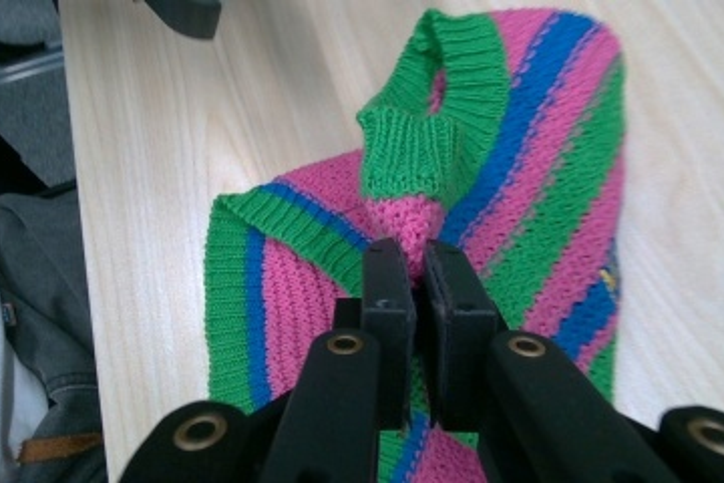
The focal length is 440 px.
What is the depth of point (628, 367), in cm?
15.9
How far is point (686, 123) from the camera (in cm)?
19.1
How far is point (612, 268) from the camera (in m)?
0.153
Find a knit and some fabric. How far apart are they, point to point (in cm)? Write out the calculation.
Knit: at (485, 168), depth ≈ 16.3 cm
Fabric: at (23, 230), depth ≈ 29.8 cm
Offset across the image ≈ 28.1 cm
Depth offset = 29.8 - 16.3 = 13.5 cm
Total distance = √(offset across the image² + depth offset²) = √(28.1² + 13.5²) = 31.2 cm
